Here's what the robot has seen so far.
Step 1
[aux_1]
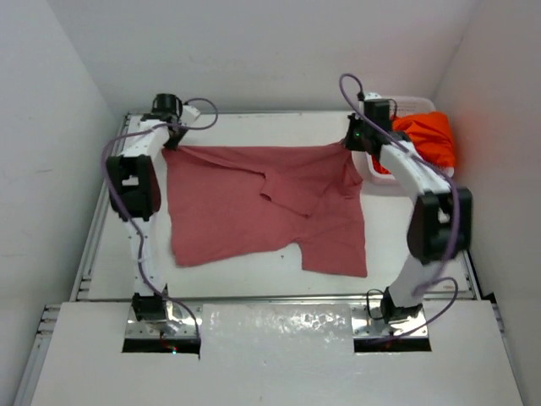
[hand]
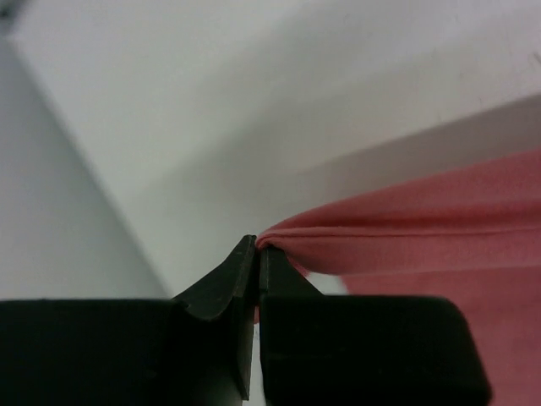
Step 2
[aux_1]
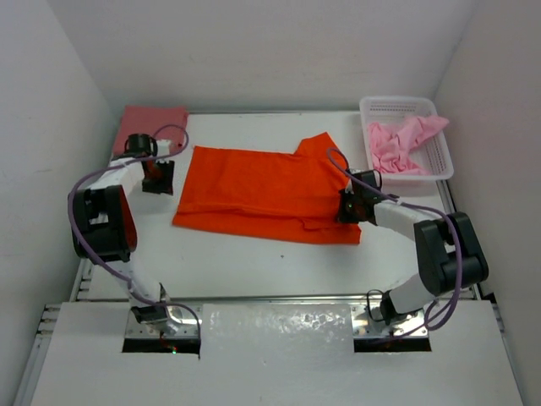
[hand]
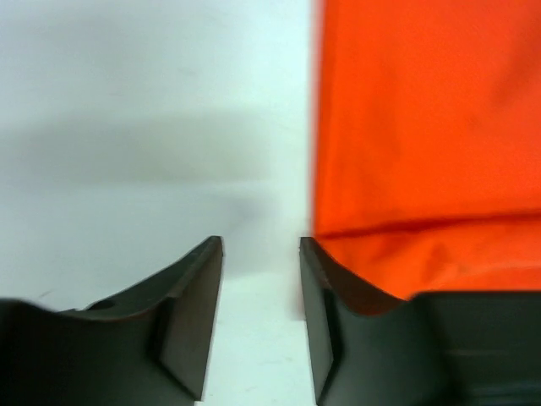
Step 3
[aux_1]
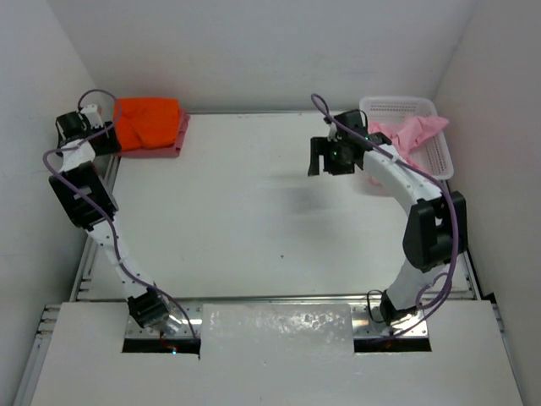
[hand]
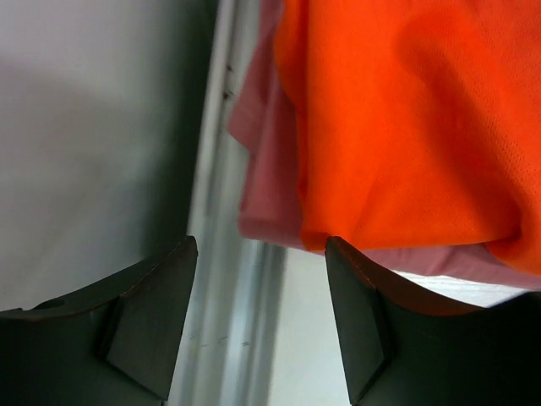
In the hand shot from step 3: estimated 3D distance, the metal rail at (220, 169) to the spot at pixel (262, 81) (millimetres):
84
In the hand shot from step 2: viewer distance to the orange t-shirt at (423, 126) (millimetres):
172
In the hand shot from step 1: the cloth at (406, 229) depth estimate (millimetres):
139
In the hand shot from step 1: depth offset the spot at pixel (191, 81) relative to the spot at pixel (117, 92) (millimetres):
-35
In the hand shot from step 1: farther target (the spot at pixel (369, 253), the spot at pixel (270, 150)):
spot at pixel (270, 150)
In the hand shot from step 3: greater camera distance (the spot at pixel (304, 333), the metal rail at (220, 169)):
metal rail at (220, 169)
